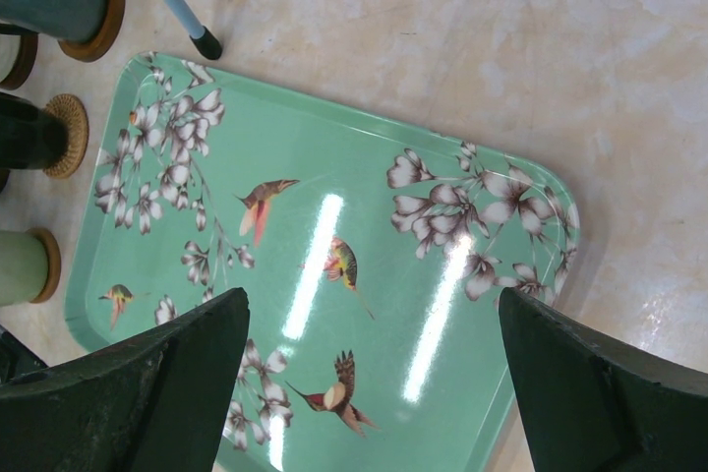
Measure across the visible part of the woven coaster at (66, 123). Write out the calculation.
Actual span ≈ 9.7 cm
Edge pixels: (66, 93), (66, 178)
Span in the image = 178 - 93 = 85 px
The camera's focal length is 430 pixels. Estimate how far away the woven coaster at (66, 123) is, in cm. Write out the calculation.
Distance = focal length * actual span / span in the image = 430 * 9.7 / 85 = 49.1 cm
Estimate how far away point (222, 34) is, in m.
0.385
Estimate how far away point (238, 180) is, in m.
0.366
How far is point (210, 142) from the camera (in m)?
0.382
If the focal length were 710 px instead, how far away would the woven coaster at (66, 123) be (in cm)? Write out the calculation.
Distance = focal length * actual span / span in the image = 710 * 9.7 / 85 = 81.0 cm
